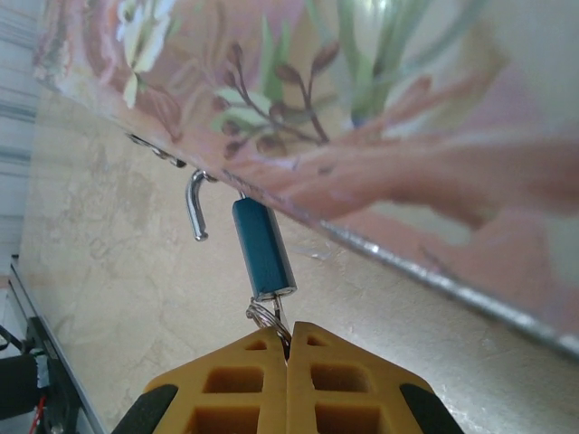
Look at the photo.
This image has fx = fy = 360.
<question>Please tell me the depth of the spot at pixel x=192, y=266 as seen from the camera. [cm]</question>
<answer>around 21.9 cm</answer>
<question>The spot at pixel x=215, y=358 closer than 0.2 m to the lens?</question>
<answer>yep</answer>
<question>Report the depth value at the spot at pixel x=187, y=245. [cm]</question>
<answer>around 22.4 cm</answer>
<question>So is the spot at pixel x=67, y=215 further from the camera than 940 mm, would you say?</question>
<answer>nope</answer>
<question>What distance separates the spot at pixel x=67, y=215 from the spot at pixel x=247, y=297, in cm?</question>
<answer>around 32.9 cm</answer>
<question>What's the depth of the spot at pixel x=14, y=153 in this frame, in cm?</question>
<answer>around 59.4 cm</answer>
